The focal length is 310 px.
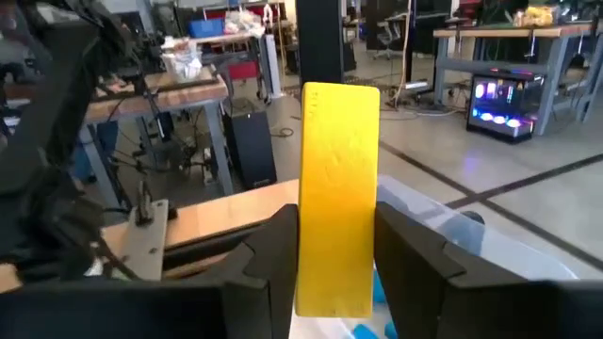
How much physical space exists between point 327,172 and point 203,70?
2013mm

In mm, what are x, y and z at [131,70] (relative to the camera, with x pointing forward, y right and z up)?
(1287, -712, 420)

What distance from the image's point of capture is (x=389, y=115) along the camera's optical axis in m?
3.331

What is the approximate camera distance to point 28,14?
336mm

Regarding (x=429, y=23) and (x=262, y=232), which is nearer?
(x=262, y=232)

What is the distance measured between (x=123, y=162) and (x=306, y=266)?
2675 mm

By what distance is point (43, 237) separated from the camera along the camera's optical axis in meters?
0.257

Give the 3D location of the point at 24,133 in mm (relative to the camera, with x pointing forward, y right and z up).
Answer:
(275, -248, 33)

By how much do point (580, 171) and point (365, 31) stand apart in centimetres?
403.9

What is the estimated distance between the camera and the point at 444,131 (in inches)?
109.52

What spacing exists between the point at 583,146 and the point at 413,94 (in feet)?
5.701

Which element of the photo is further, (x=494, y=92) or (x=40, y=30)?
(x=494, y=92)

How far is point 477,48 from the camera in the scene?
2.908 metres

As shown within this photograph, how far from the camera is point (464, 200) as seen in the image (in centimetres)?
178.8

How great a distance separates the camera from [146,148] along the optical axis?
2.453 m

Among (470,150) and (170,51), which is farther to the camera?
(470,150)

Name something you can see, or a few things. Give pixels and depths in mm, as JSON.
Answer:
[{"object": "long yellow block", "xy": [338, 199], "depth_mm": 98}]

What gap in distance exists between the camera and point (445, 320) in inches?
2.36
